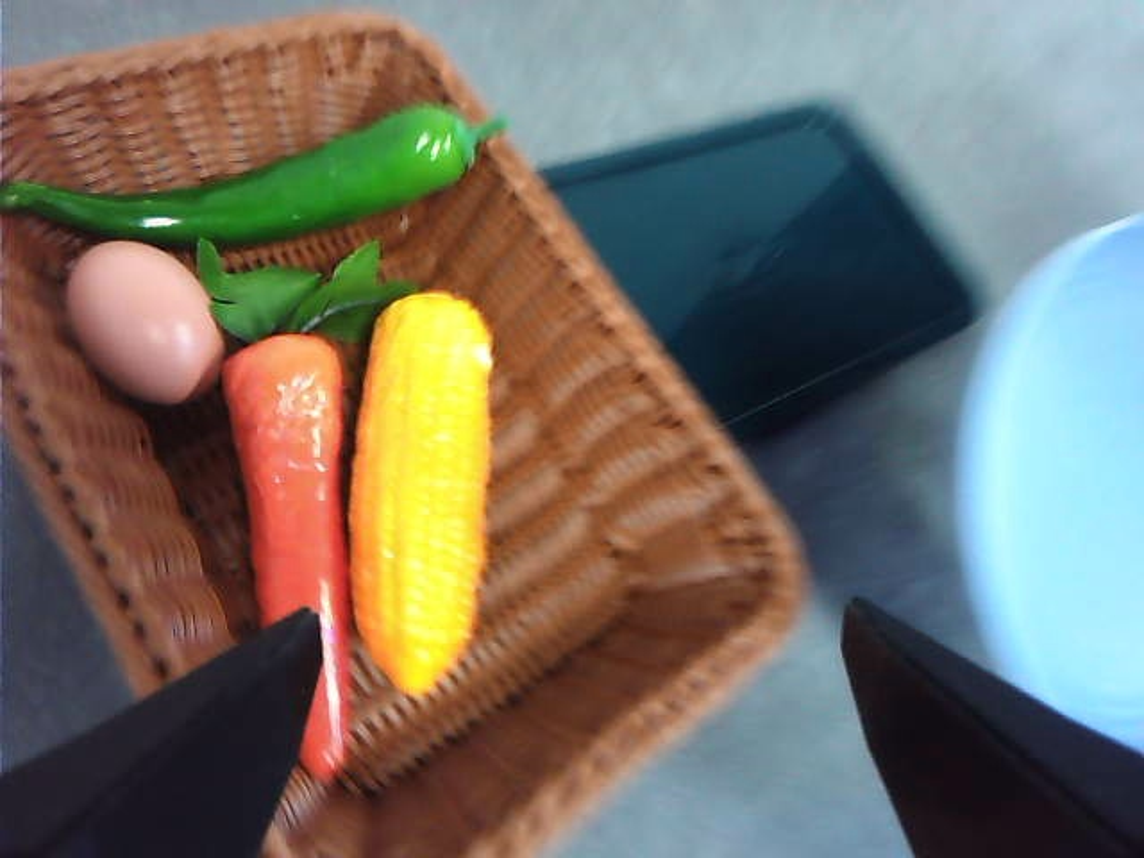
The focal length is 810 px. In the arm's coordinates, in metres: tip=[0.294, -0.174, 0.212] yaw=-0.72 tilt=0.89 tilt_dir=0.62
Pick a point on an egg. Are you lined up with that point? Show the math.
Egg: at (142, 319)
Where the gripper would land if lowered vertically: (454, 761)
Offset right in the image ~ -0.114 m
Offset up in the image ~ 0.126 m
Image right, in the arm's axes = (cos(yaw), sin(yaw)) = (cos(-0.72), sin(-0.72)) = (0.752, -0.659)
Image up, in the arm's axes = (-sin(yaw), cos(yaw)) = (0.659, 0.752)
Move = offset right * image right + offset up * image up = -0.114 * (0.752, -0.659) + 0.126 * (0.659, 0.752) = (-0.003, 0.170) m
Goal = tip + move = (0.294, -0.174) + (-0.003, 0.170) = (0.291, -0.004) m
Distance to move = sqrt((-0.003)**2 + 0.170**2) = 0.170 m
Lined up (within 0.02 m)? 0.170 >= 0.02, so no
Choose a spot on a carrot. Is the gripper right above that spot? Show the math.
Carrot: at (290, 508)
Where the gripper would land if lowered vertically: (454, 761)
Offset right in the image ~ -0.061 m
Offset up in the image ~ 0.071 m
Image right, in the arm's axes = (cos(yaw), sin(yaw)) = (cos(-0.72), sin(-0.72)) = (0.752, -0.659)
Image up, in the arm's axes = (-sin(yaw), cos(yaw)) = (0.659, 0.752)
Move = offset right * image right + offset up * image up = -0.061 * (0.752, -0.659) + 0.071 * (0.659, 0.752) = (0.001, 0.094) m
Goal = tip + move = (0.294, -0.174) + (0.001, 0.094) = (0.295, -0.080) m
Distance to move = sqrt(0.001**2 + 0.094**2) = 0.094 m
Lined up (within 0.02 m)? 0.094 >= 0.02, so no
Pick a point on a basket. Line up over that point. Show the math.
Basket: at (592, 481)
Where the gripper would land if lowered vertically: (454, 761)
Offset right in the image ~ 0.048 m
Offset up in the image ~ 0.105 m
Image right, in the arm's axes = (cos(yaw), sin(yaw)) = (cos(-0.72), sin(-0.72)) = (0.752, -0.659)
Image up, in the arm's axes = (-sin(yaw), cos(yaw)) = (0.659, 0.752)
Move = offset right * image right + offset up * image up = 0.048 * (0.752, -0.659) + 0.105 * (0.659, 0.752) = (0.105, 0.047) m
Goal = tip + move = (0.294, -0.174) + (0.105, 0.047) = (0.399, -0.127) m
Distance to move = sqrt(0.105**2 + 0.047**2) = 0.115 m
Lined up already (within 0.02 m)? 0.115 >= 0.02, so no
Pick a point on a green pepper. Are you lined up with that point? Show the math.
Green pepper: at (294, 185)
Where the gripper would land if lowered vertically: (454, 761)
Offset right in the image ~ -0.079 m
Offset up in the image ~ 0.198 m
Image right, in the arm's axes = (cos(yaw), sin(yaw)) = (cos(-0.72), sin(-0.72)) = (0.752, -0.659)
Image up, in the arm's axes = (-sin(yaw), cos(yaw)) = (0.659, 0.752)
Move = offset right * image right + offset up * image up = -0.079 * (0.752, -0.659) + 0.198 * (0.659, 0.752) = (0.071, 0.201) m
Goal = tip + move = (0.294, -0.174) + (0.071, 0.201) = (0.365, 0.027) m
Distance to move = sqrt(0.071**2 + 0.201**2) = 0.213 m
Lined up (within 0.02 m)? 0.213 >= 0.02, so no
